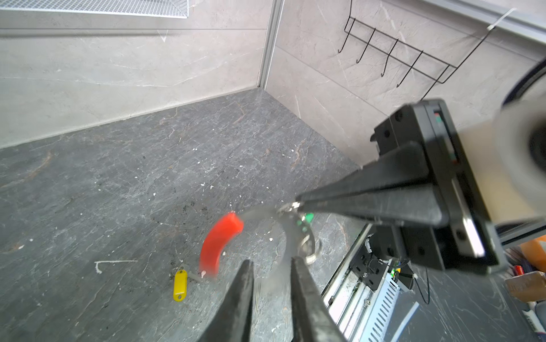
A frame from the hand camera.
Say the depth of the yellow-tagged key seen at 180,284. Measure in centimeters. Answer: 36.0 cm
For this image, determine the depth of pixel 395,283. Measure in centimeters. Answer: 46.4 cm
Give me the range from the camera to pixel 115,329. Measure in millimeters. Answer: 307 mm
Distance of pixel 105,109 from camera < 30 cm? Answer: no
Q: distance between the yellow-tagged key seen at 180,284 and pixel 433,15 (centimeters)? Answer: 84.1 cm
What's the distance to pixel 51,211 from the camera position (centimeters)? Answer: 39.0 cm
